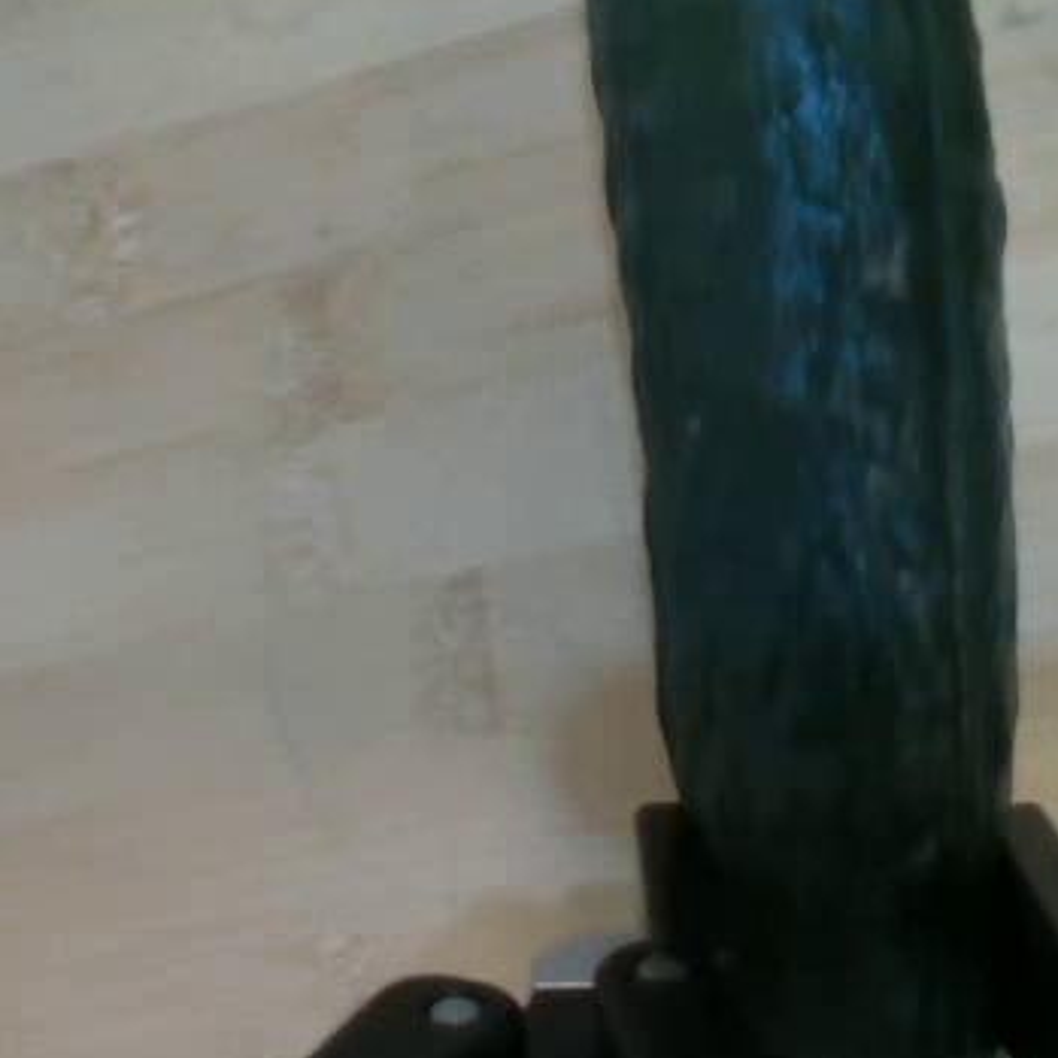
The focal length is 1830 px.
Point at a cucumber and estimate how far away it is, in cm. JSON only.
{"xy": [804, 207], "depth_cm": 14.6}
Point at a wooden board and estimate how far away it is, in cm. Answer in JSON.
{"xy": [86, 444], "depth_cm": 28.3}
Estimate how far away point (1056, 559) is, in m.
0.24
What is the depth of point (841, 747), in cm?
15.7
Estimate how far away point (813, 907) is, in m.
0.16
